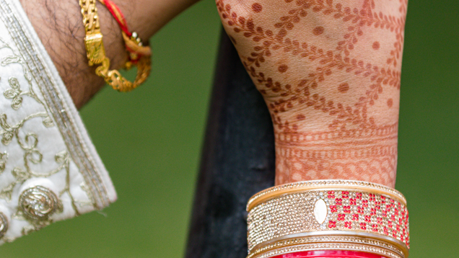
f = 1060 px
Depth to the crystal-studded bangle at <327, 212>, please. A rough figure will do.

That's 42 cm.

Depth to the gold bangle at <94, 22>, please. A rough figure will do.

That's 46 cm.

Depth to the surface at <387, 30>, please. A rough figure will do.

That's 44 cm.

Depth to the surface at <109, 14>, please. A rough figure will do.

That's 47 cm.

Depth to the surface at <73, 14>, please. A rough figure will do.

That's 47 cm.

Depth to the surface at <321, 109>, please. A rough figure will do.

That's 44 cm.

